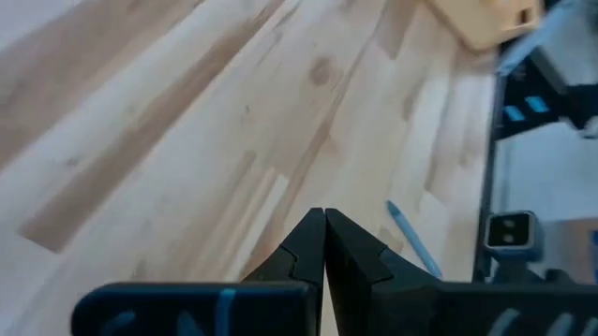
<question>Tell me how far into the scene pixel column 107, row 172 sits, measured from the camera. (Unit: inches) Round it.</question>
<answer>About 7 in.</answer>
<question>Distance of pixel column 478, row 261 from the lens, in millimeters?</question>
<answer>That's 323 mm.</answer>
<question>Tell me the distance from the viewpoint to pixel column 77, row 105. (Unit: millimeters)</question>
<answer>Somewhere near 170 mm.</answer>
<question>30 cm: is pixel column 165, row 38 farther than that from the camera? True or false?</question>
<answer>False.</answer>
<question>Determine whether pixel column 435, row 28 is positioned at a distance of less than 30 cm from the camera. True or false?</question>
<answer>False.</answer>
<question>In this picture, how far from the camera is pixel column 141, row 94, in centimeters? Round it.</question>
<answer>Its depth is about 19 cm.</answer>
